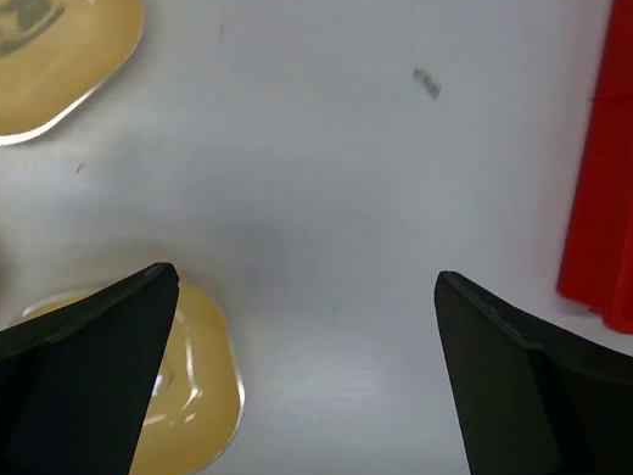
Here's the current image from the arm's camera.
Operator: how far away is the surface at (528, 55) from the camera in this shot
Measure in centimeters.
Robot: 43.6
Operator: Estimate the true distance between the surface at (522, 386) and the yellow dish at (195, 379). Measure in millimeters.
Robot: 308
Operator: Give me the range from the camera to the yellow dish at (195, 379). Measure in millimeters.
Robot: 355
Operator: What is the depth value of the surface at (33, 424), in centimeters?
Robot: 8.0
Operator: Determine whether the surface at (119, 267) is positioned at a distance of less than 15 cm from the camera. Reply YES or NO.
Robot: NO
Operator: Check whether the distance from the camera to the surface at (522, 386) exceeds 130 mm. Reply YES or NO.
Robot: NO
